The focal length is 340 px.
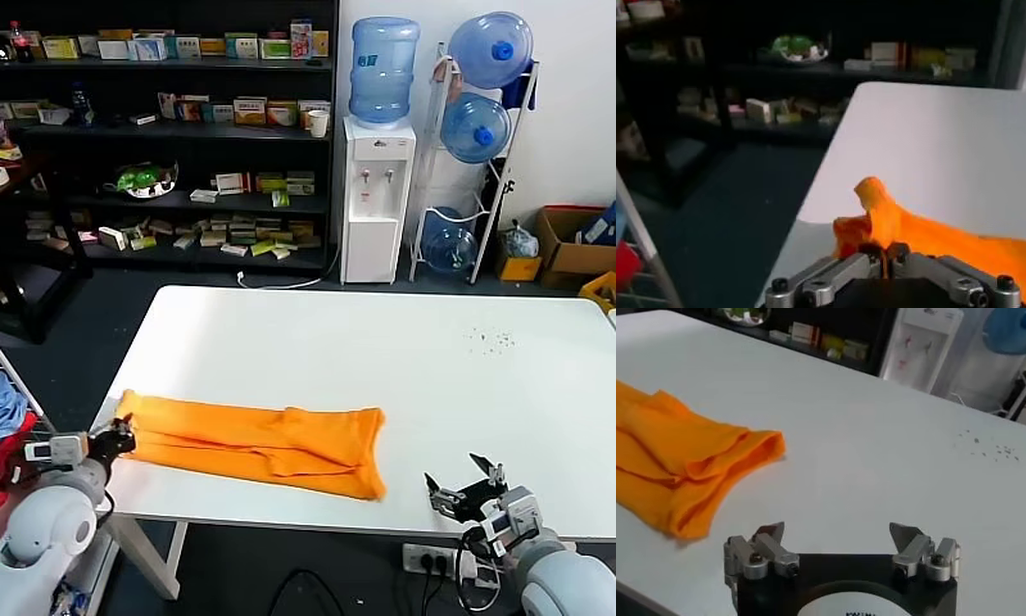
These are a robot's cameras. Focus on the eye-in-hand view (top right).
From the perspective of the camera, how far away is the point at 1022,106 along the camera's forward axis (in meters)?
0.509

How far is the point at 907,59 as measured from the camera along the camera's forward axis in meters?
1.733

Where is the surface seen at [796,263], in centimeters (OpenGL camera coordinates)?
(-2.0, -9.2, -28.6)

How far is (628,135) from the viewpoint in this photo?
76.84 inches

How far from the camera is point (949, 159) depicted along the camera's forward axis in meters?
0.402

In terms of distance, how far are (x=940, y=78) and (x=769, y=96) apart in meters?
1.032

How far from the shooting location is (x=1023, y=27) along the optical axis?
4.380 ft

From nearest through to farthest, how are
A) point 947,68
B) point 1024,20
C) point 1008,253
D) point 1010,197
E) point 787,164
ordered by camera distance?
point 1008,253 → point 1010,197 → point 1024,20 → point 947,68 → point 787,164

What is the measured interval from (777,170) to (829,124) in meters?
0.416

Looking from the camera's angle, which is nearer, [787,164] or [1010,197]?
[1010,197]

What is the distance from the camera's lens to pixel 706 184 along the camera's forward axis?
1.719m

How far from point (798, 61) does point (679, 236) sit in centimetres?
94.8

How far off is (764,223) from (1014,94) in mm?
1140

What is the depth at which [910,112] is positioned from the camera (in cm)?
51.6

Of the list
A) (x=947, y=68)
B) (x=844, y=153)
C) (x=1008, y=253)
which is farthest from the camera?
(x=947, y=68)

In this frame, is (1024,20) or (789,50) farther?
(789,50)

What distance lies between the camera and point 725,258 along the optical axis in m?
1.317

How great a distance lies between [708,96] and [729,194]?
764mm

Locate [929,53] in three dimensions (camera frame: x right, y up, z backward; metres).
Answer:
(0.542, 0.502, -1.674)

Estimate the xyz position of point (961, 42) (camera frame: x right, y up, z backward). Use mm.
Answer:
(706, 557, -1663)

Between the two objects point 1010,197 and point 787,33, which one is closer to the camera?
point 1010,197

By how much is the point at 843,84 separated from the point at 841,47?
0.675ft

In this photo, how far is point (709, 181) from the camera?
1743 millimetres
